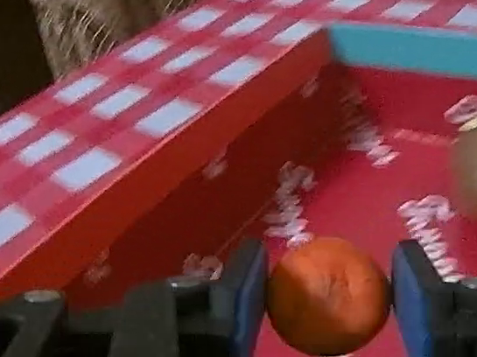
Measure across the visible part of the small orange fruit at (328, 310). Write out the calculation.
Physical size ≈ 2.3 cm
Endpoints: (328, 237), (328, 356)
Size in pixels = 356 − 237 = 119 px
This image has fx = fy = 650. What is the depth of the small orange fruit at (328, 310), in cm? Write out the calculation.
Distance = focal length × physical size ÷ size in pixels = 650 × 2.3 ÷ 119 = 12.6 cm
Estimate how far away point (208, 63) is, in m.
0.44
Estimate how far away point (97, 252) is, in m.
0.21
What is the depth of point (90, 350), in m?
0.09
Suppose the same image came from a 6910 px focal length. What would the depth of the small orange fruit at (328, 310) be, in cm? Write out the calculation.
Distance = focal length × physical size ÷ size in pixels = 6910 × 2.3 ÷ 119 = 133.6 cm
